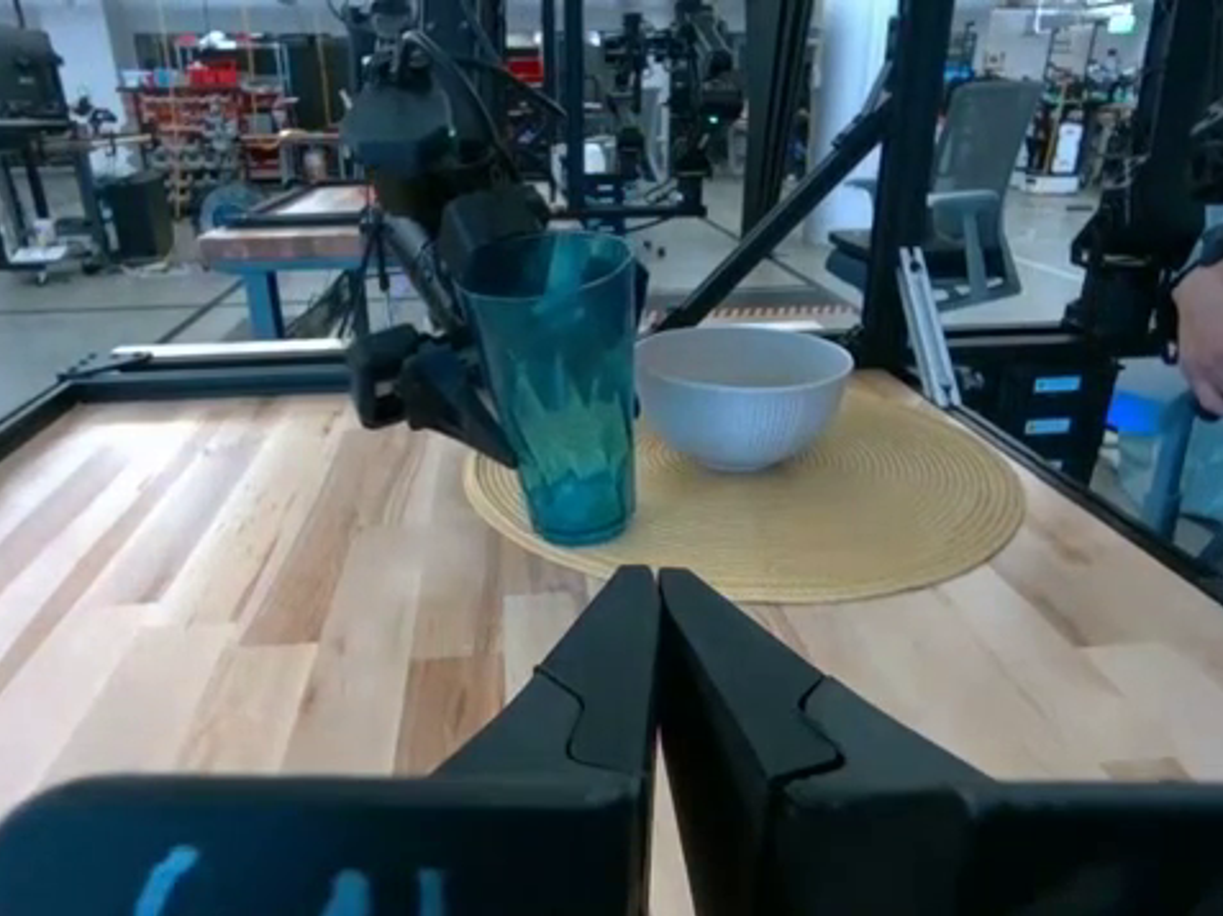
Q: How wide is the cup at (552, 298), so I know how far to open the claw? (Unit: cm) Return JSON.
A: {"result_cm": 7.4}
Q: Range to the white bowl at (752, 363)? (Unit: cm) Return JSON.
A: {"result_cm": 63.5}
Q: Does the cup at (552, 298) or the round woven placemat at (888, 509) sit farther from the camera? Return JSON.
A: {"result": "round woven placemat"}
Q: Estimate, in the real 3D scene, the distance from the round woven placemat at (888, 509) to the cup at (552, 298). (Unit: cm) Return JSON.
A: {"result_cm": 26.7}
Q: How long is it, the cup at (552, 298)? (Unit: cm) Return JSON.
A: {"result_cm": 17.4}
